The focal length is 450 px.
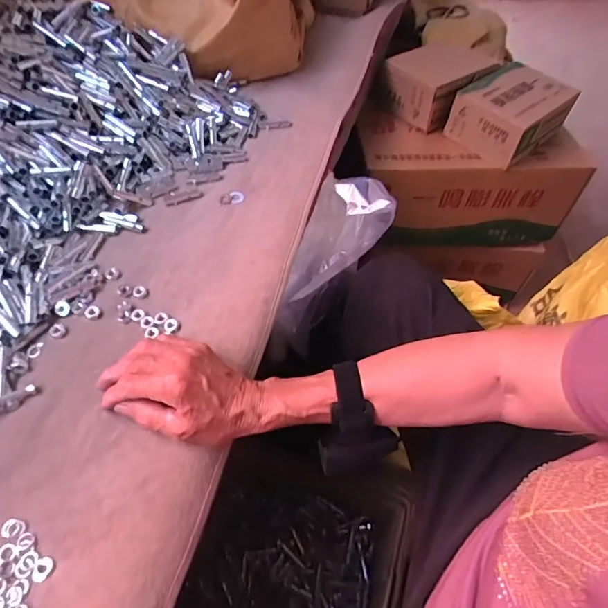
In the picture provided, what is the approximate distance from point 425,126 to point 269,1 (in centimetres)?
31.2

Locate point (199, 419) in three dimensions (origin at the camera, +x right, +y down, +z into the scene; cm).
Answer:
(-8.4, 9.2, 35.9)

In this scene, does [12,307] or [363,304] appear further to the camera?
[363,304]

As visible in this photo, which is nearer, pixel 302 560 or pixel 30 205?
pixel 30 205

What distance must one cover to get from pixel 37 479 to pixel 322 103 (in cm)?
57.0

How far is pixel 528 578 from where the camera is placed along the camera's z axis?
0.282 metres

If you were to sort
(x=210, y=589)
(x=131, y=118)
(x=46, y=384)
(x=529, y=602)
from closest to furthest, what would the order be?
(x=529, y=602), (x=46, y=384), (x=131, y=118), (x=210, y=589)

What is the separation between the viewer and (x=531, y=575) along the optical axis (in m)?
0.280

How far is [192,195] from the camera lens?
0.538 metres

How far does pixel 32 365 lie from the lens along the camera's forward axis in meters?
0.409

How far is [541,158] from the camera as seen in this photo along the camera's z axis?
0.769 m

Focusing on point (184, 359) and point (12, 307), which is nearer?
point (184, 359)

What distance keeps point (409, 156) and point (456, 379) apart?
485 millimetres

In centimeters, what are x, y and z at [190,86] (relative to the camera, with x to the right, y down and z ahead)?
(-15.0, -28.8, 59.6)

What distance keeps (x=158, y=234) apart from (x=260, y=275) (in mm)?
131

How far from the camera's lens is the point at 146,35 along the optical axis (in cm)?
59.4

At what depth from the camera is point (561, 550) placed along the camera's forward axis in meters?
0.259

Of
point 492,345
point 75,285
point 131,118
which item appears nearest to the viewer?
point 492,345

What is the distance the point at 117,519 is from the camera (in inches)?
13.31

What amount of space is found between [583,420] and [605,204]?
1.066 m

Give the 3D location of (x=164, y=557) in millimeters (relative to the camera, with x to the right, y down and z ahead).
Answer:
(-102, 185, 328)

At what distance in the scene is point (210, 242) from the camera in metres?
0.491

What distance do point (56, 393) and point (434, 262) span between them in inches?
26.66
